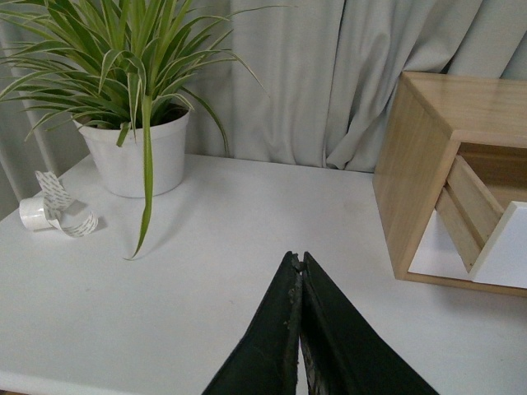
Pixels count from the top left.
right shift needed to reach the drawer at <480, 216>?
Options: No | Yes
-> Yes
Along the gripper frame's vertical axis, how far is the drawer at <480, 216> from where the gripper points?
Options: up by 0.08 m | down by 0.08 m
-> down by 0.08 m
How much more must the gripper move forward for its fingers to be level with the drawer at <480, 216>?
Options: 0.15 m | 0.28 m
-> 0.15 m
